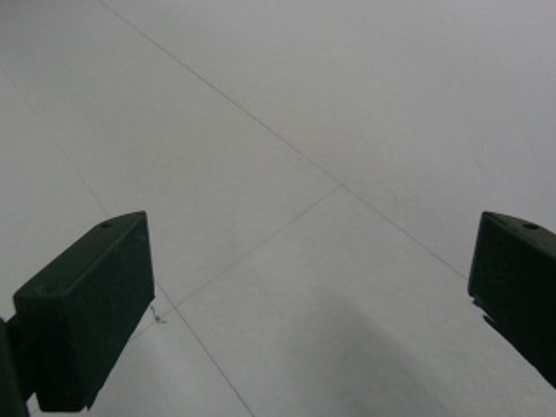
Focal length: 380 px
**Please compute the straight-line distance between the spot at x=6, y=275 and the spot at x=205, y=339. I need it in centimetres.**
Around 9.4 centimetres, point to point.

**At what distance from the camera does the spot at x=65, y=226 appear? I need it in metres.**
I'd estimate 0.173 metres.

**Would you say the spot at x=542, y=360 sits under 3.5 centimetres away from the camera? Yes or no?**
no

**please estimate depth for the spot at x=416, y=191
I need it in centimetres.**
I'd estimate 17.6 centimetres.

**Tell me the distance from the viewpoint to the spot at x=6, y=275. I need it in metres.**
The depth is 0.159 metres.

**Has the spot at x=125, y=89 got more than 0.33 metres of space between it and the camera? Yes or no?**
no

